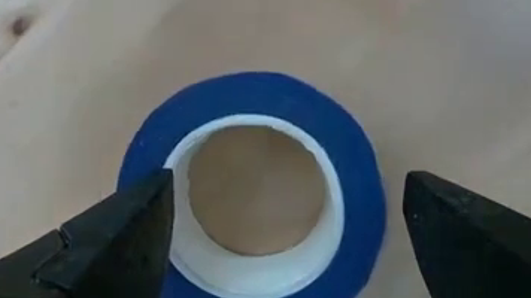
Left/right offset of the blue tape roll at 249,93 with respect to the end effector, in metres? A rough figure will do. 0.01 metres left
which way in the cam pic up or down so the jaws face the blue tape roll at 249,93 Up
